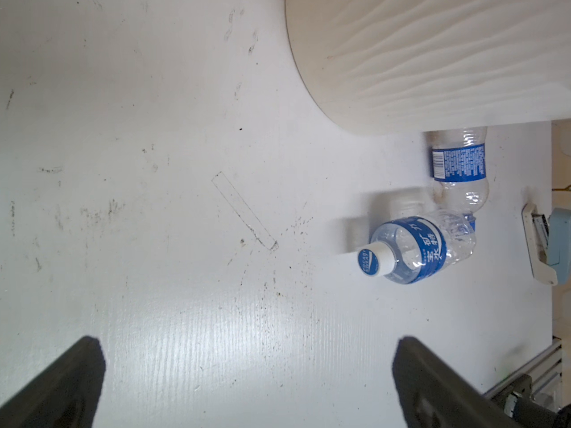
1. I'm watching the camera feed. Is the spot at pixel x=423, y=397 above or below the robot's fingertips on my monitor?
Below
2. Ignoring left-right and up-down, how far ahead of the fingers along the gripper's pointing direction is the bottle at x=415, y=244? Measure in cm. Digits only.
18.4
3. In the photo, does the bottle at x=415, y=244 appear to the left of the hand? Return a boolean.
False
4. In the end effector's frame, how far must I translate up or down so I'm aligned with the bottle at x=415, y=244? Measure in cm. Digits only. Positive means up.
-10.2
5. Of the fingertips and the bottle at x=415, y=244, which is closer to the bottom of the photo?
The fingertips
